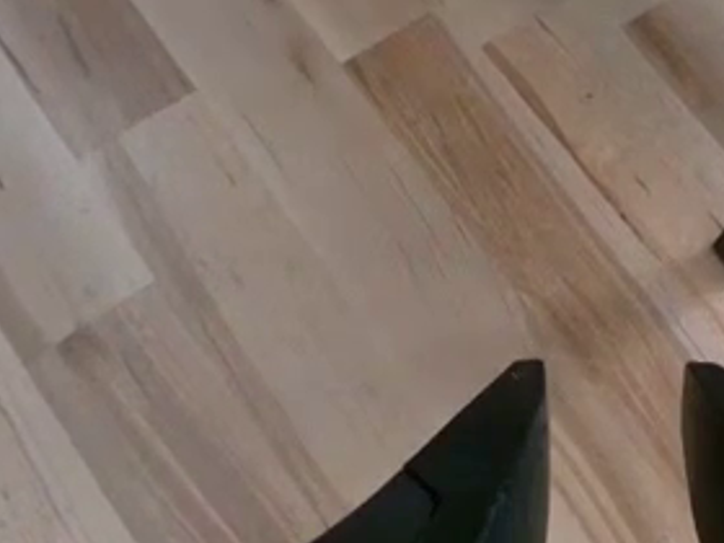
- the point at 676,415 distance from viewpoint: 0.25 m
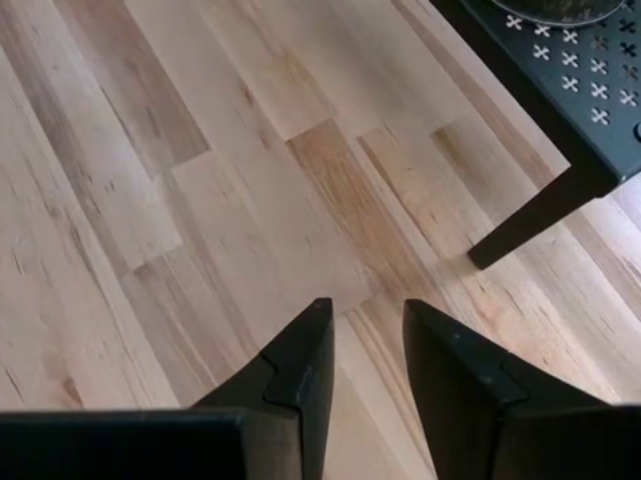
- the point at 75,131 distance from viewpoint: 0.29 m
